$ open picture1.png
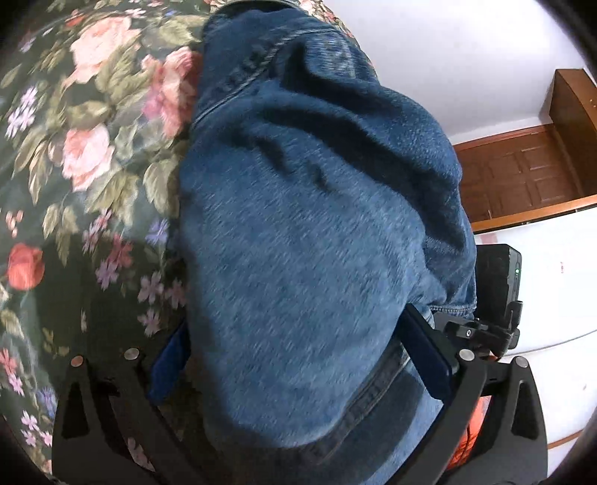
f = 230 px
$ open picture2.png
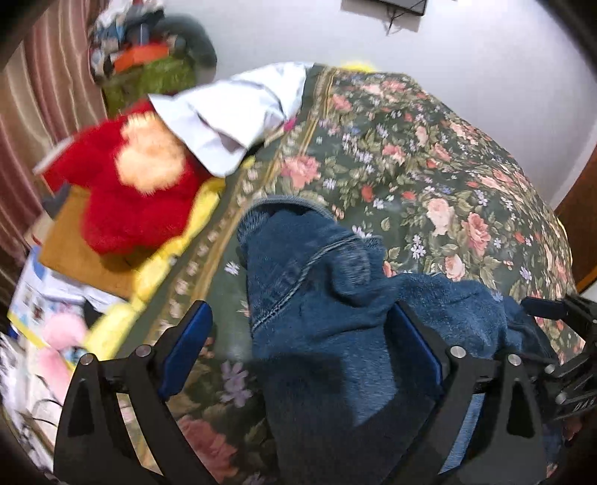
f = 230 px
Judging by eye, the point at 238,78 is four hundred sixty-six millimetres from the camera.
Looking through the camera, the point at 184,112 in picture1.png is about ninety-seven millimetres away.
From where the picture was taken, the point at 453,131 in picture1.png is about one thousand five hundred ninety-eight millimetres away.
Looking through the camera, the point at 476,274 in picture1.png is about two hundred four millimetres away.
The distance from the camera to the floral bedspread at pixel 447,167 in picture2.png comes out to three hundred fifty-eight millimetres.
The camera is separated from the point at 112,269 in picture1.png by eighty-one millimetres.
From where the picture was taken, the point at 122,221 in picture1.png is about eighty-four millimetres away.
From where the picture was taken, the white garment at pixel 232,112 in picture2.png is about three hundred thirty-two millimetres away.
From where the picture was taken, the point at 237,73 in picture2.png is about one thousand eighty-nine millimetres away.
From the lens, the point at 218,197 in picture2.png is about two hundred eighty-six millimetres away.
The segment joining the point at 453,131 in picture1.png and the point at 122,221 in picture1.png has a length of two thousand three hundred sixty-three millimetres.
